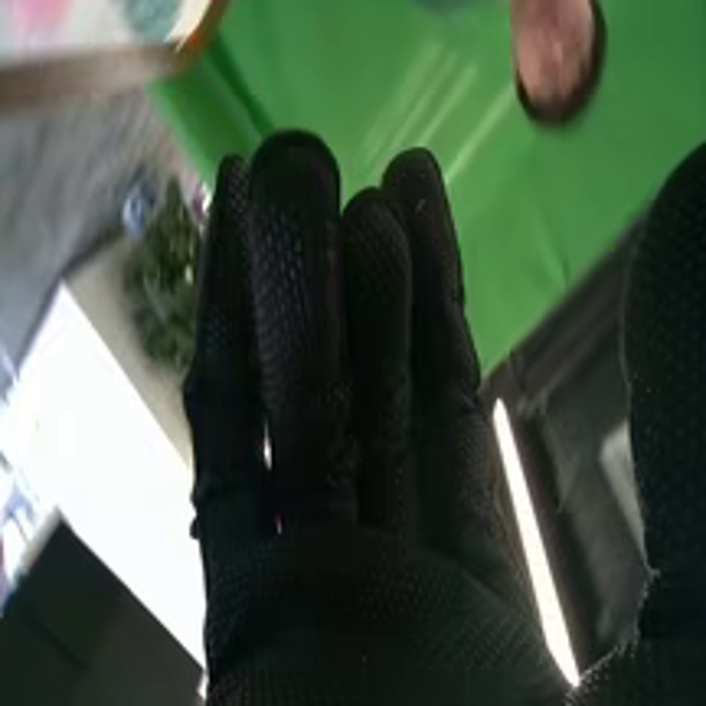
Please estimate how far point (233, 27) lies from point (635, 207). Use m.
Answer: 1.463m
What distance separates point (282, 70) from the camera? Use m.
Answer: 1.303m
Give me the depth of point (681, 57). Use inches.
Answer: 45.0in
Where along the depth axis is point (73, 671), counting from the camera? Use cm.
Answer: 62.2cm
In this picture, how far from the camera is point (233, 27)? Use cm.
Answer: 127.4cm
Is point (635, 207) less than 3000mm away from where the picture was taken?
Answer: yes
